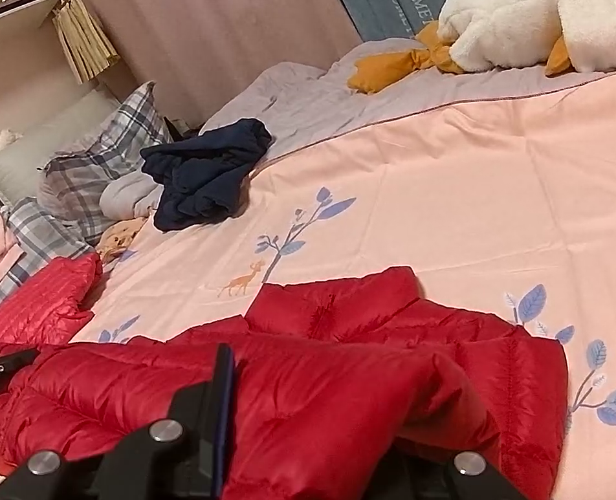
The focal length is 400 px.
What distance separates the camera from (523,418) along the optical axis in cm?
18.1

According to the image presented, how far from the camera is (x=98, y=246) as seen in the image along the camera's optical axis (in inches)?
41.70

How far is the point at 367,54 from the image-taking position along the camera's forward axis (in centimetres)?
112.9

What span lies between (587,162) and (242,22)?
4.285 feet

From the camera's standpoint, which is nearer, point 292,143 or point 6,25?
point 292,143

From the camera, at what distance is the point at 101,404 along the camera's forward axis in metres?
0.116

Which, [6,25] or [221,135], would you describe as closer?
[221,135]

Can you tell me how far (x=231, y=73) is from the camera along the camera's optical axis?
57.38 inches

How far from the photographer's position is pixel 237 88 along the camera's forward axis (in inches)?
58.84

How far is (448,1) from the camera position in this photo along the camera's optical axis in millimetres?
638

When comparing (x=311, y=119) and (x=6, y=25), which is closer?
(x=311, y=119)

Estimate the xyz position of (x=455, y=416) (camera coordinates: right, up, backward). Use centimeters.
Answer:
(4.0, -4.3, -9.3)

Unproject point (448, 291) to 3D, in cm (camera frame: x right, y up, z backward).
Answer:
(13.8, -4.0, -37.4)

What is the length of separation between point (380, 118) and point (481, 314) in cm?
43.7

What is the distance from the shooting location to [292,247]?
0.581 metres

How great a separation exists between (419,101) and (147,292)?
585 millimetres

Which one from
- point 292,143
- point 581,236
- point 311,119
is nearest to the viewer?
point 581,236

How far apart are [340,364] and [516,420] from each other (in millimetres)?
153

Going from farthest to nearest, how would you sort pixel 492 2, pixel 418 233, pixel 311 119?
pixel 311 119 → pixel 492 2 → pixel 418 233

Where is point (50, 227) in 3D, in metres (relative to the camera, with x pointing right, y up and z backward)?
(-0.730, 0.068, -0.968)

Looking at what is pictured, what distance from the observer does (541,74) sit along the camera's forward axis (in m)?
0.550

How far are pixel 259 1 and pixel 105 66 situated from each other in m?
0.715

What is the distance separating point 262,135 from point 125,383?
30.91 inches
